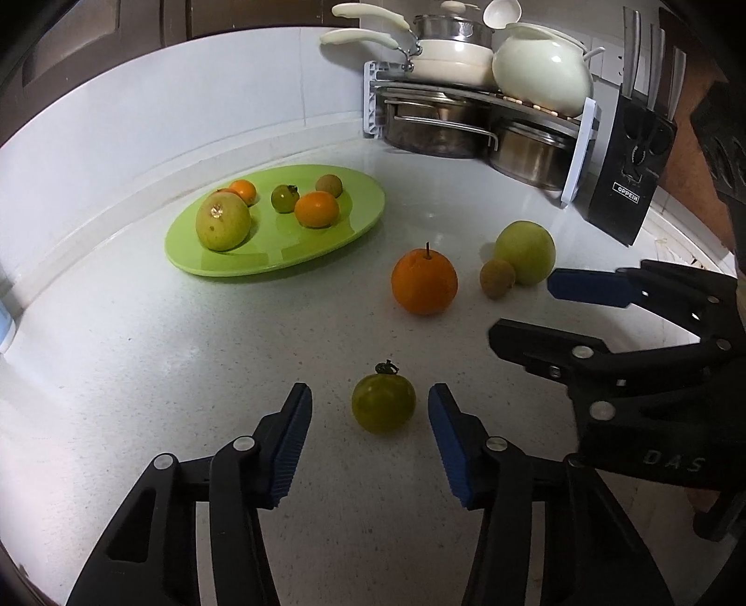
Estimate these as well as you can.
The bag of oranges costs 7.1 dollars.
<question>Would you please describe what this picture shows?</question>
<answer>A black gripper reaches towards a small round green fruit on a pale kitchen counter, with more fruit on and around a plate, and pots and a knife block in the background.</answer>
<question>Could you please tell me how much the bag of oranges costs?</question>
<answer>7.1 dollars</answer>
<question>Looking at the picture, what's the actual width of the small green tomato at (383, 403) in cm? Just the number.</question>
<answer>2.9</answer>
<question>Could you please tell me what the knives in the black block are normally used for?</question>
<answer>Cutting food</answer>
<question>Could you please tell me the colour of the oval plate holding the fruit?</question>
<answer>Bright green</answer>
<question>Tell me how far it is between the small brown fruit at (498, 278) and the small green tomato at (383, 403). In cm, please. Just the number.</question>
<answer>11.7</answer>
